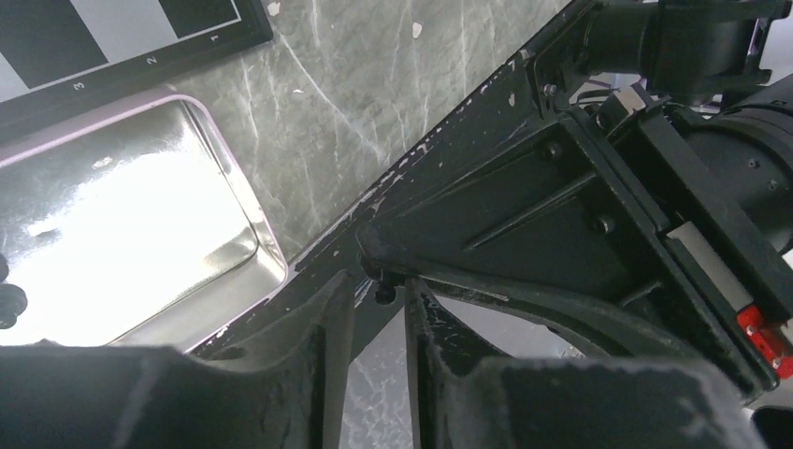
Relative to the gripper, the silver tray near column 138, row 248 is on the left.
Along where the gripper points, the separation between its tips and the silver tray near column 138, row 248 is 0.049 metres.
